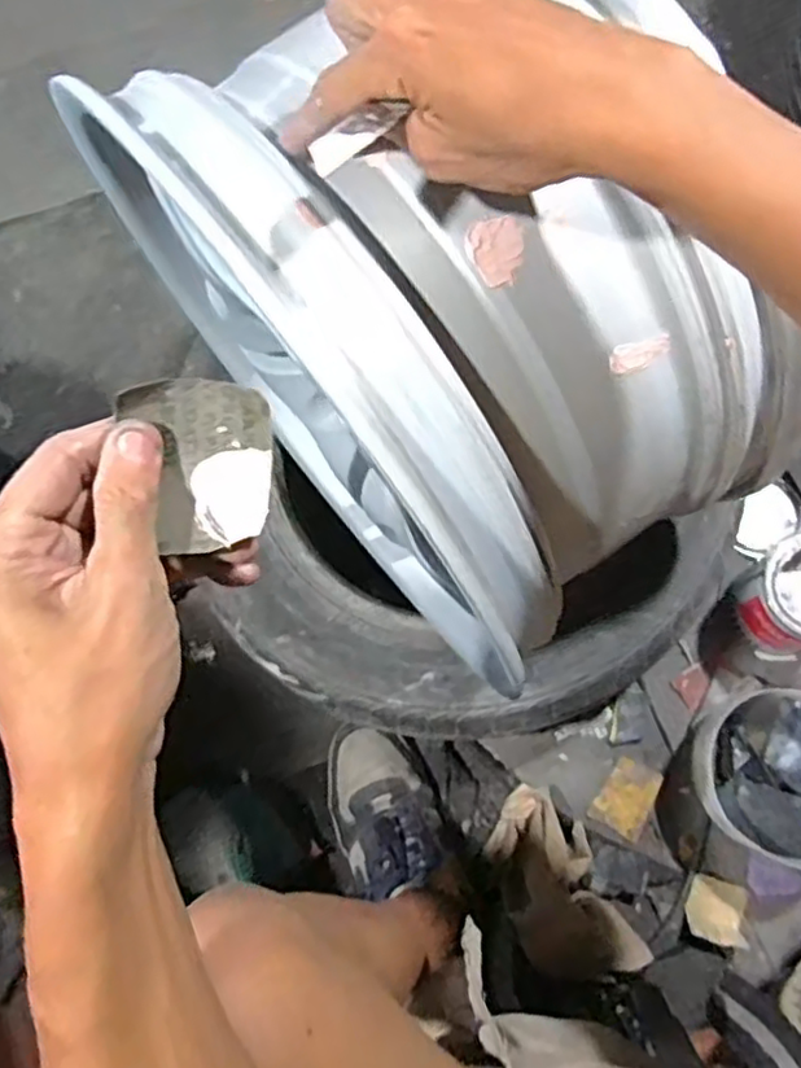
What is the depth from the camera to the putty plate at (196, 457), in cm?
29.2
